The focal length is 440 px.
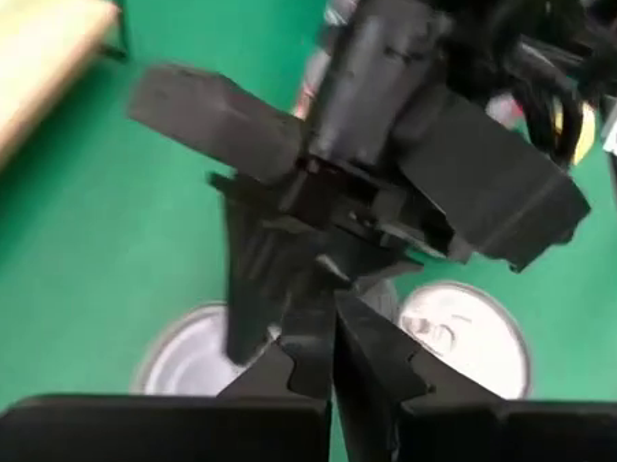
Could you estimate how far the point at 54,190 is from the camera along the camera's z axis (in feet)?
0.916

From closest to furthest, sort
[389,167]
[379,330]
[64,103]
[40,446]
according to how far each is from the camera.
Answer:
[40,446]
[379,330]
[389,167]
[64,103]

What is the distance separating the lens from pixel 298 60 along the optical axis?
0.423 meters

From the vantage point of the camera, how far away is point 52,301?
0.240 metres

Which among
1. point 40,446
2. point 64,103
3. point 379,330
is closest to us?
point 40,446

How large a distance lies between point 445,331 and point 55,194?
0.845ft

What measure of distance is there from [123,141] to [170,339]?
155mm

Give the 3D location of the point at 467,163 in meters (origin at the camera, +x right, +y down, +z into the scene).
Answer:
(0.051, -0.022, 0.145)

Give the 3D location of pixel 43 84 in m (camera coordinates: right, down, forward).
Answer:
(-0.166, -0.092, 0.269)

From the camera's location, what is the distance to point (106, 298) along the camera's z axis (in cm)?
24.9

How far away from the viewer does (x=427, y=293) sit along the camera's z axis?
27.3cm

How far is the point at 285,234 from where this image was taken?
169 millimetres

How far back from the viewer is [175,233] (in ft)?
0.936

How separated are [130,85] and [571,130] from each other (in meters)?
0.307

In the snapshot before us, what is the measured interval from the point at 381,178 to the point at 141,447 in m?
0.141

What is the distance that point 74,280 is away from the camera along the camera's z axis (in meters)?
0.250

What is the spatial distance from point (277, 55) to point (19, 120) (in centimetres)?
24.1

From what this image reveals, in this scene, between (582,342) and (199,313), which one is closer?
(199,313)

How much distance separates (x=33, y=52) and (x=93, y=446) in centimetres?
32.6

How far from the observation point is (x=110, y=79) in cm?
34.6

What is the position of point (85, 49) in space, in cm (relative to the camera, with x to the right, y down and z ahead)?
(-15.3, -12.4, 29.7)

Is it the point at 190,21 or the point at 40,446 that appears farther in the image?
the point at 190,21

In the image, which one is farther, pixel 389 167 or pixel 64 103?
pixel 64 103
